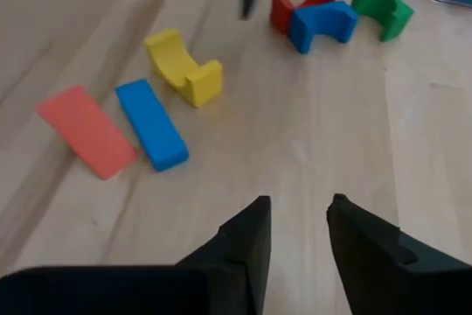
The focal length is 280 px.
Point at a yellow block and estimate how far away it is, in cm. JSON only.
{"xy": [196, 81], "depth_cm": 21.0}
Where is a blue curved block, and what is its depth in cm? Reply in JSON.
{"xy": [329, 18], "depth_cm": 28.1}
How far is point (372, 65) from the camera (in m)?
0.287
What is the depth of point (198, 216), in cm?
18.7
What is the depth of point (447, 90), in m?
0.282
